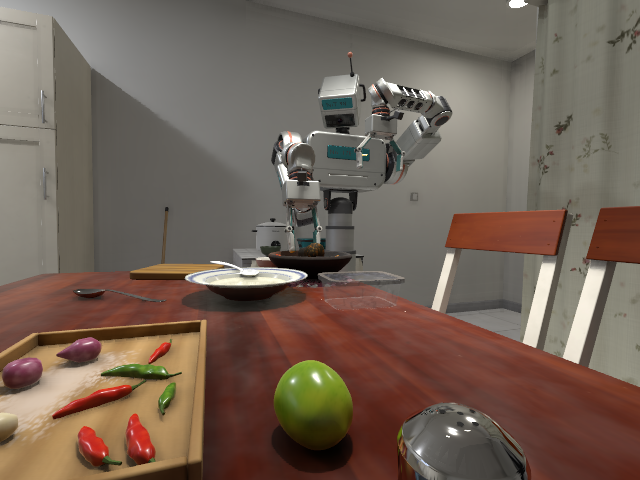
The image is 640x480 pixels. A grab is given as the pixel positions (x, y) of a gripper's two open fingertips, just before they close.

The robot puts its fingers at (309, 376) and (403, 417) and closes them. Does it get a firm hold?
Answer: No

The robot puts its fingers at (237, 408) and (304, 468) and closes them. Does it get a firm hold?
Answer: No

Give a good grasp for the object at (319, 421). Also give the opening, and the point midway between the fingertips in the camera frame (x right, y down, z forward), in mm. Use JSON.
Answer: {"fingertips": [[270, 394], [364, 450]], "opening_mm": 84, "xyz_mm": [-6, 114, 206]}

